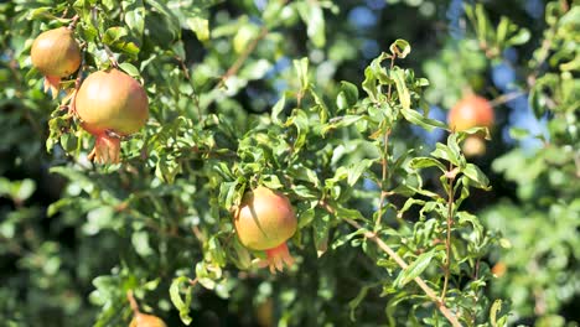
Not the pixel distance, the real one: how far is the green leaf at 421,119 from the ripe pomegranate at 110,110? Roughly is fine. Say it as you would aloud.
thirty-three centimetres

How far does the ripe pomegranate at 110,110 lie from the point of view of this shot? Roughly is fine. Say it as you would aloud.
one hundred fifty centimetres

Give me the range from the camera to the point at 250,222. Roughly is fine. Say it as you would aloud.
one hundred fifty-five centimetres

Estimate depth: the thin twig at 384,157. Roughly is fine. Say it as you would aloud.
one hundred sixty-six centimetres

What's the distance to the green leaf at 421,119 from the camera position? Roughly is fine. Say it as you would aloud.
one hundred fifty-five centimetres

If I drew a straight line from the thin twig at 384,157 to the point at 250,222, how long would it be? Roughly is fine. Say it as you would aloud.
twenty centimetres

